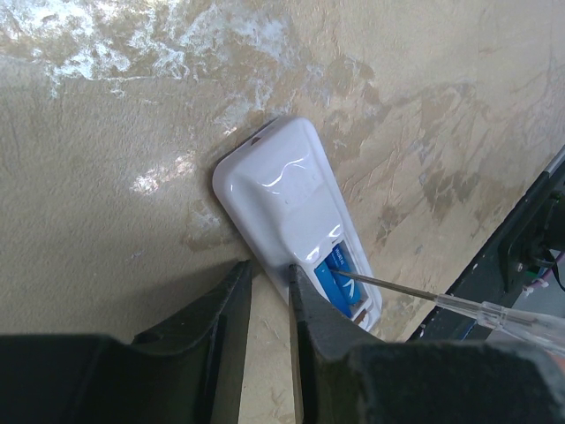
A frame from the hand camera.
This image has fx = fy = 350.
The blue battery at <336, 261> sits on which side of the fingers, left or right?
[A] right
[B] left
[A] right
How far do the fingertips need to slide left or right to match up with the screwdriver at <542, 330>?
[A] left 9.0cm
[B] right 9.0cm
[B] right 9.0cm
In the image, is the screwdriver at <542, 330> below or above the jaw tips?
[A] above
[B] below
[B] below
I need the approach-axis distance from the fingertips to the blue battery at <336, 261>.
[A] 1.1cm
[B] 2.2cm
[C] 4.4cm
[A] 1.1cm
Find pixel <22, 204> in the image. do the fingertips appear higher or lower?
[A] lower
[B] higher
[A] lower
